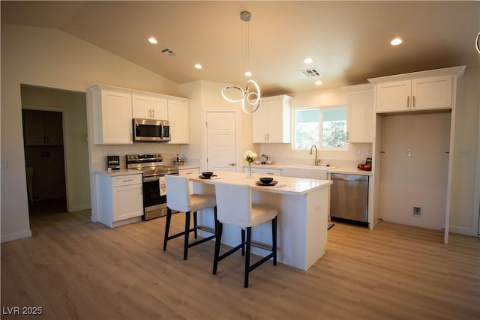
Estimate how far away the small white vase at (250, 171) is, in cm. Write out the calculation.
Opposite edges: (250, 162), (250, 178)
Real size ~ 22.7 cm
Size in pixels = 178 - 162 = 16 px
Focal length ~ 250 px
Distance = focal length * real size / size in pixels = 250 * 22.7 / 16 = 354.7 cm
